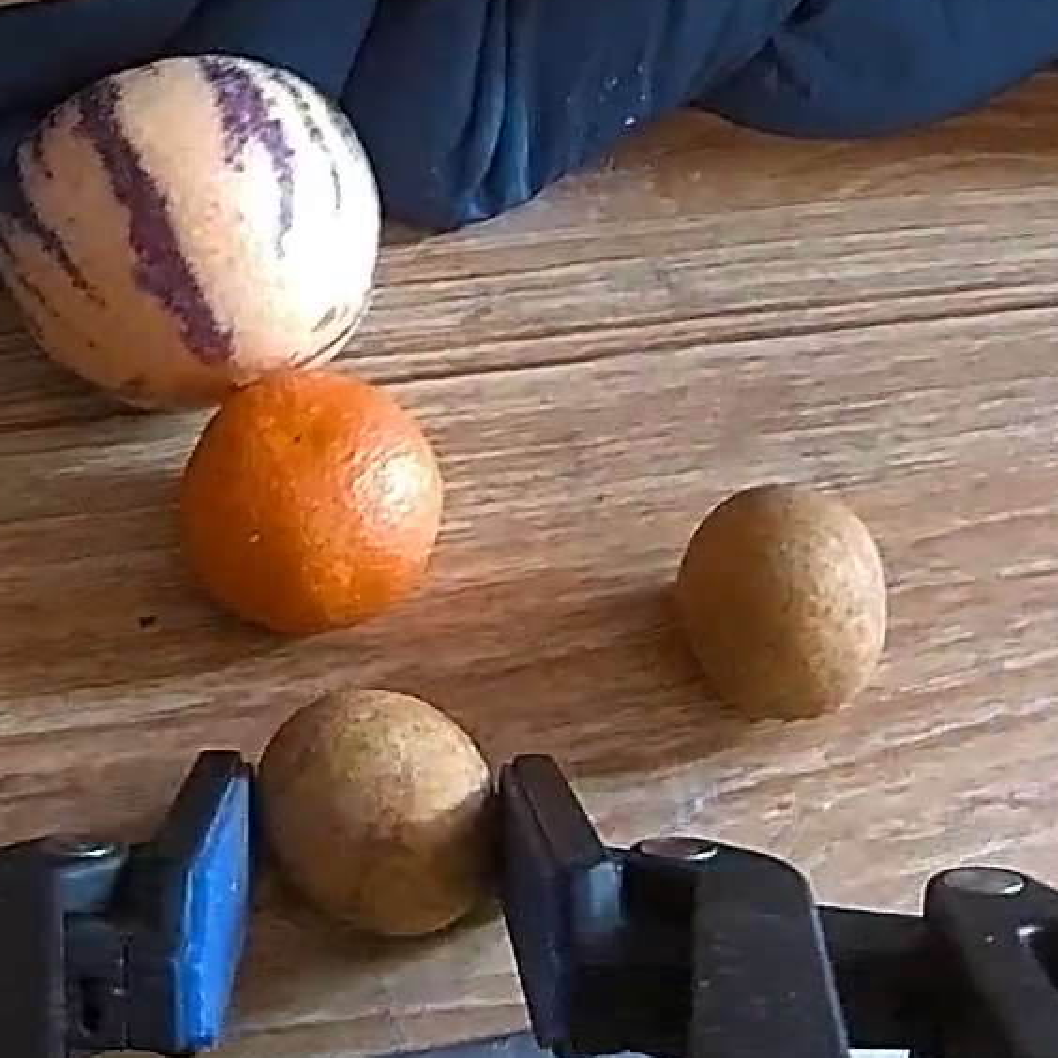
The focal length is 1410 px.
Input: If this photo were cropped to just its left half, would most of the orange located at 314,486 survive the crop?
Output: yes
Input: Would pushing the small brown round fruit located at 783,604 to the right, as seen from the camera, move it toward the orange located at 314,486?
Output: no
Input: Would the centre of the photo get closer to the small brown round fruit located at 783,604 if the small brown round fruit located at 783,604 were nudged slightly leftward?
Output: yes
